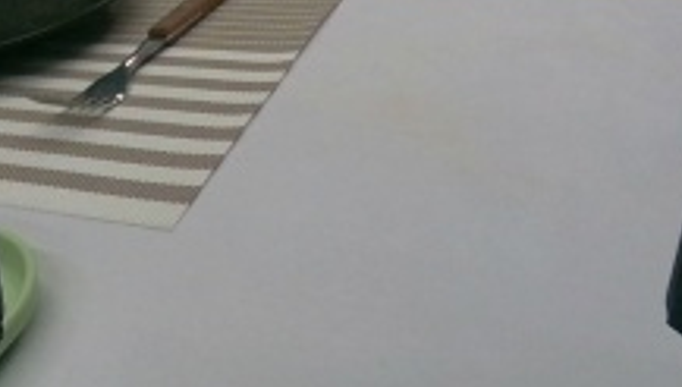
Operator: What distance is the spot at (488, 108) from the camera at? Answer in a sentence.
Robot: The spot at (488, 108) is at a depth of 301 mm.
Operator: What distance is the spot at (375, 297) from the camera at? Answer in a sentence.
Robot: The spot at (375, 297) is at a depth of 209 mm.
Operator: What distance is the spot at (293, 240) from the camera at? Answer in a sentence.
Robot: The spot at (293, 240) is at a depth of 233 mm.
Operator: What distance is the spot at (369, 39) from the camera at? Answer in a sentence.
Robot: The spot at (369, 39) is at a depth of 371 mm.
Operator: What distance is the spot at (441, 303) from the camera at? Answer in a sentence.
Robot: The spot at (441, 303) is at a depth of 205 mm.
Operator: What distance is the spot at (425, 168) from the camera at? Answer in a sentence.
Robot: The spot at (425, 168) is at a depth of 265 mm.
